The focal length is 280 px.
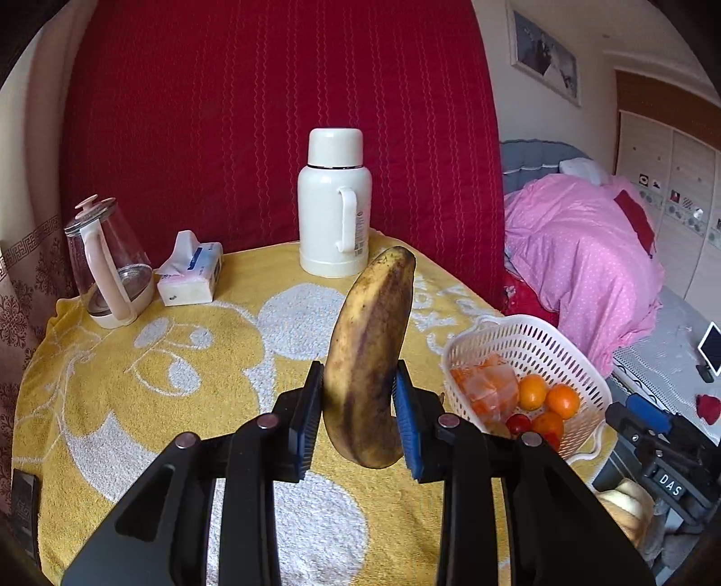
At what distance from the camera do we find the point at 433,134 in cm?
87.1

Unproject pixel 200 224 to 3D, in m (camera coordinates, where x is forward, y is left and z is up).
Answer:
(0.716, 0.471, 0.219)

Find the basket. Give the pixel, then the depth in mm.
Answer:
(536, 347), 277 mm

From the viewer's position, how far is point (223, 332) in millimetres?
332

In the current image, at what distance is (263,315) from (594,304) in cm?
109.7

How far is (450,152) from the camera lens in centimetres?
91.2

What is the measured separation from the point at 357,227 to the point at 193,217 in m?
0.573

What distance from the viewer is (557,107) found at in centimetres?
133.8

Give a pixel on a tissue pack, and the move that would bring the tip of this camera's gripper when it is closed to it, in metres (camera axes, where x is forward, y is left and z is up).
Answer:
(192, 270), offset (0.247, 0.258, 0.078)

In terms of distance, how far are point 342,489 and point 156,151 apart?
92.8 cm

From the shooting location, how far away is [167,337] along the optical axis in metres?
0.315

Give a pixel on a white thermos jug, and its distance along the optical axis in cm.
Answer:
(333,203), 39.5 cm

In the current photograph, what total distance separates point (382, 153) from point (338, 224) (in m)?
0.577

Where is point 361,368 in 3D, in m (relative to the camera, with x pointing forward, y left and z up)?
(0.102, -0.001, -0.027)

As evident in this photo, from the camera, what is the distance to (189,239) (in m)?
0.416

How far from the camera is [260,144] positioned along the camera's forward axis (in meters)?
0.703

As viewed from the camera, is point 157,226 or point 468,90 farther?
point 468,90

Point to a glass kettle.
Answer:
(107, 266)

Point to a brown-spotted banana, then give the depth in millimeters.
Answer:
(367,355), 103 millimeters

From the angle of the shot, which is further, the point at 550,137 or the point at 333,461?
the point at 550,137

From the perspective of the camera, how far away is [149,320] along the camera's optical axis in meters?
0.344

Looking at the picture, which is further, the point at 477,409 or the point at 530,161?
the point at 530,161
